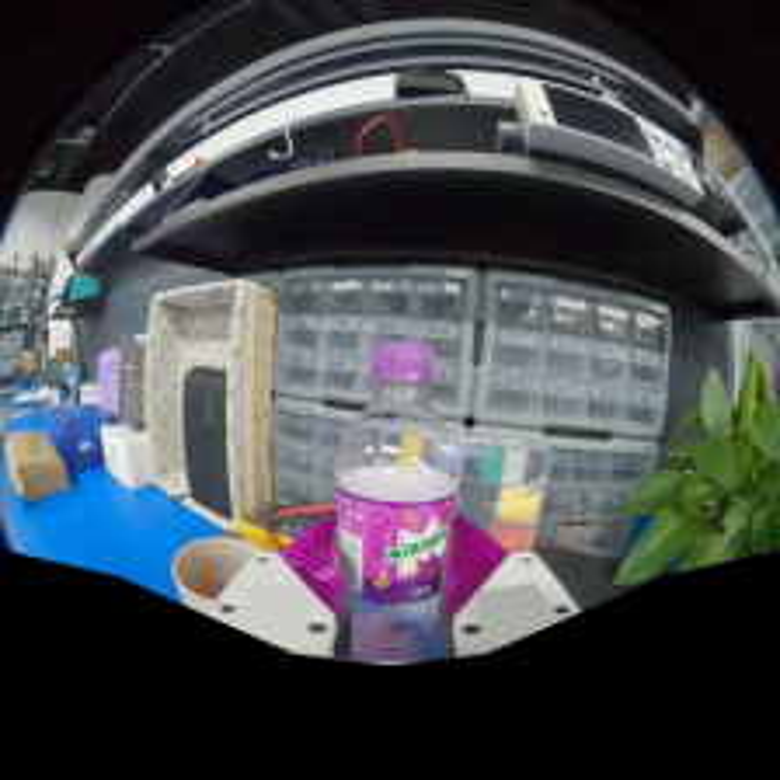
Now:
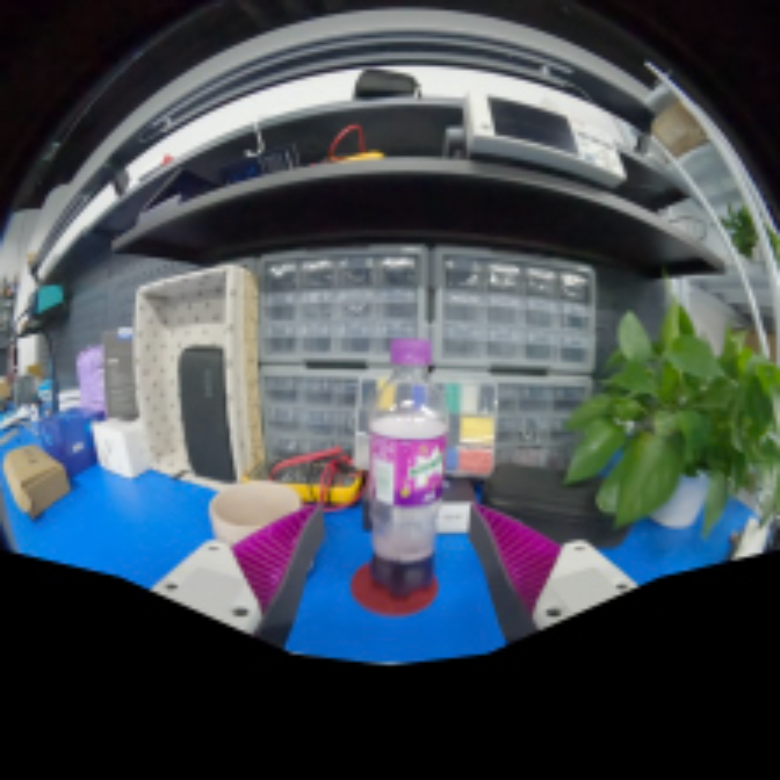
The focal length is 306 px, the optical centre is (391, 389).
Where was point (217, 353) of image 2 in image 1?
[221, 378]
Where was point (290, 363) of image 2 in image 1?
[307, 398]
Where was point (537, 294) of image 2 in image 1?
[607, 337]
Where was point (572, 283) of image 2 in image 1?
[646, 326]
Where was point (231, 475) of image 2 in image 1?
[228, 512]
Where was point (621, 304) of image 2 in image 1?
[688, 351]
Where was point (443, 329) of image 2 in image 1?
[492, 374]
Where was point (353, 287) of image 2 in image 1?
[385, 314]
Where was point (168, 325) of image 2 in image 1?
[186, 338]
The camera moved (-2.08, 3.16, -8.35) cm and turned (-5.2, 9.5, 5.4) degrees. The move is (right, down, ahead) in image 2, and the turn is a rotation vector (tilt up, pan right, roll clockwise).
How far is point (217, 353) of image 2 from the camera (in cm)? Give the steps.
Match in image 1: (221, 378)
Lens distortion: too large to triangulate
Estimated depth ≈ 38.7 cm
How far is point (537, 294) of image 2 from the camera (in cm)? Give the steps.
Match in image 1: (607, 337)
Lens distortion: too large to triangulate
Estimated depth ≈ 41.2 cm
